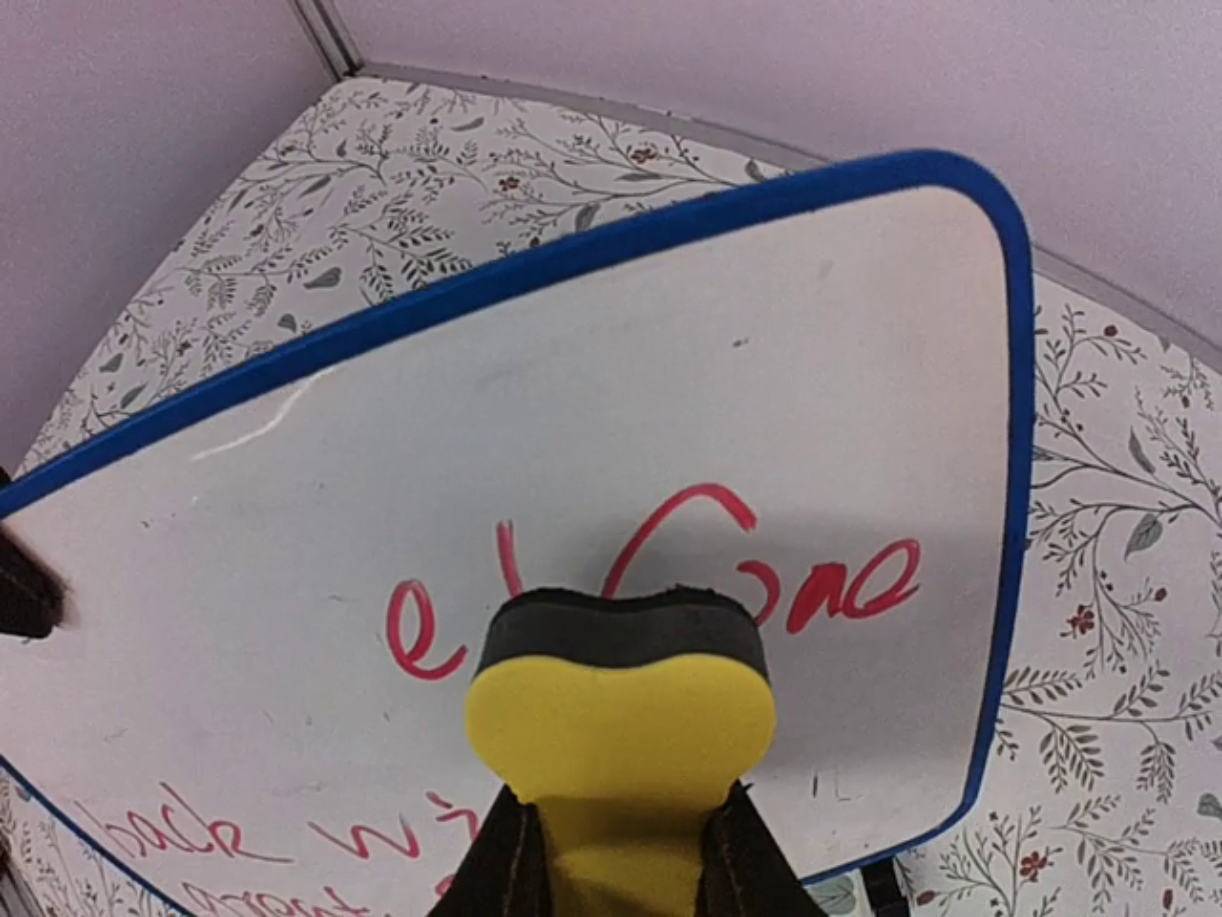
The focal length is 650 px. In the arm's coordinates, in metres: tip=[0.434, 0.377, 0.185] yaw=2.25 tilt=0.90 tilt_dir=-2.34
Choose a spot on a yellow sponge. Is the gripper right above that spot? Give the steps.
Yellow sponge: at (621, 707)
Spot straight below the gripper: (622, 788)
Gap right in the image ≈ 0.005 m
Gap up in the image ≈ 0.011 m
Image right, in the arm's axes = (cos(yaw), sin(yaw)) = (cos(2.25), sin(2.25)) = (-0.628, 0.778)
Image up, in the arm's axes = (-sin(yaw), cos(yaw)) = (-0.778, -0.628)
Move = gap right × image right + gap up × image up = 0.005 × (-0.628, 0.778) + 0.011 × (-0.778, -0.628) = (-0.012, -0.003) m
Goal = tip + move = (0.434, 0.377) + (-0.012, -0.003) = (0.422, 0.374) m
Distance to move = √((-0.012)² + (-0.003)²) = 0.012 m
Lined up (within 0.02 m)? 0.012 < 0.02, so yes
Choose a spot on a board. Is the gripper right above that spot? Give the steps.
Board: at (802, 383)
Spot straight below the gripper: (622, 788)
Gap right in the image ≈ 0.032 m
Gap up in the image ≈ 0.055 m
Image right, in the arm's axes = (cos(yaw), sin(yaw)) = (cos(2.25), sin(2.25)) = (-0.628, 0.778)
Image up, in the arm's axes = (-sin(yaw), cos(yaw)) = (-0.778, -0.628)
Move = gap right × image right + gap up × image up = 0.032 × (-0.628, 0.778) + 0.055 × (-0.778, -0.628) = (-0.063, -0.010) m
Goal = tip + move = (0.434, 0.377) + (-0.063, -0.010) = (0.371, 0.367) m
Distance to move = √((-0.063)² + (-0.010)²) = 0.064 m
Lined up (within 0.02 m)? 0.064 ≥ 0.02, so no
